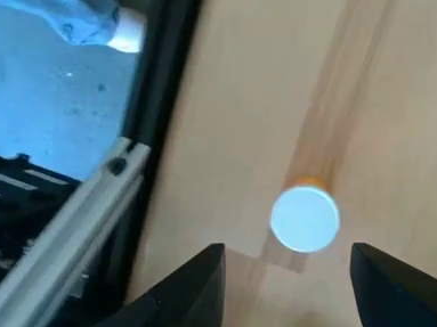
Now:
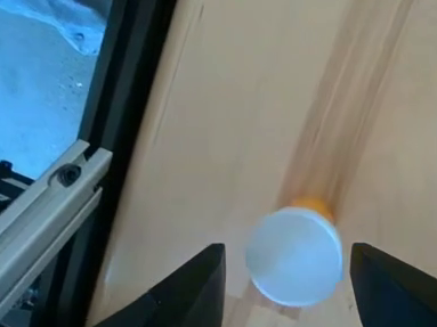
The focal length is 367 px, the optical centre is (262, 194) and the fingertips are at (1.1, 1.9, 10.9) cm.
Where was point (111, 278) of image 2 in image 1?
[149, 252]
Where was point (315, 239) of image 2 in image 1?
[319, 207]
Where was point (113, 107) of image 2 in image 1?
[149, 107]
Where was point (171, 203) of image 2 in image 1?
[198, 186]
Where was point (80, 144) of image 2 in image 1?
[123, 140]
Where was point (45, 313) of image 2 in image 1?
[96, 283]
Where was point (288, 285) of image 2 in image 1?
[302, 238]
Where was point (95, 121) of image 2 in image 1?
[135, 119]
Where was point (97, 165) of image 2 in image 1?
[138, 158]
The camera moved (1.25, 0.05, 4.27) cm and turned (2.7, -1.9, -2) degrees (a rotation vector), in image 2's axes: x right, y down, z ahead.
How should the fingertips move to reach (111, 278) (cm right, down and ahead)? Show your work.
Match in image 1: (149, 252)
Lens distortion: small
With the camera's turn undone = (149, 252) rotated by (-2.7, 1.9, 2) degrees = (159, 265)
Disparity in x = 159 − 111 = 48 px
Pixels from centre = 159 − 262 = -103 px
Depth = (focal length × move right − pixels from centre × move ahead) / disparity = (367 × 1.25 − (-103) × 4.27) / 48 = (458.75 − (-439.81)) / 48 = 898.56 / 48 = 18.7 cm
Right of the camera = (x − centre x) × depth / focal length = (111 − 262) × 18.7 / 367 = -7.7 cm
Down from the camera = (y − centre y) × depth / focal length = (278 − 194) × 18.7 / 367 = 4.3 cm
From the fingertips = (right, down, depth) − fingertips = (-7.7, 4.3, 18.7) − (1.1, 1.9, 10.9) = (-8.8, 2.4, 7.8) cm
Between the fingers? no
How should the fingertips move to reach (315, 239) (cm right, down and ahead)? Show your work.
Match in image 1: (319, 207)
Lens distortion: small
With the camera's turn undone = (319, 207) rotated by (-2.7, 1.9, 2) degrees = (331, 227)
Disparity in x = 331 − 315 = 16 px
Pixels from centre = 331 − 262 = 69 px
Depth = (focal length × move right − pixels from centre × move ahead) / disparity = (367 × 1.25 − 69 × 4.27) / 16 = (458.75 − 294.63) / 16 = 164.12 / 16 = 10.3 cm
Right of the camera = (x − centre x) × depth / focal length = (315 − 262) × 10.3 / 367 = 1.5 cm
Down from the camera = (y − centre y) × depth / focal length = (239 − 194) × 10.3 / 367 = 1.3 cm
From the fingertips = (right, down, depth) − fingertips = (1.5, 1.3, 10.3) − (1.1, 1.9, 10.9) = (0.4, -0.6, -0.6) cm
Between the fingers? yes
